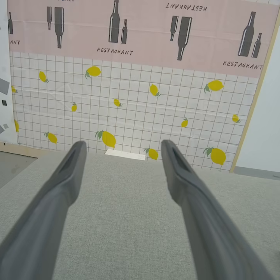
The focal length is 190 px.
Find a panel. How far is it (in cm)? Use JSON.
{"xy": [140, 35], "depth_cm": 86.9}
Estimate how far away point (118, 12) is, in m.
0.851
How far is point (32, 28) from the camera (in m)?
0.934
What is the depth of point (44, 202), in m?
0.071
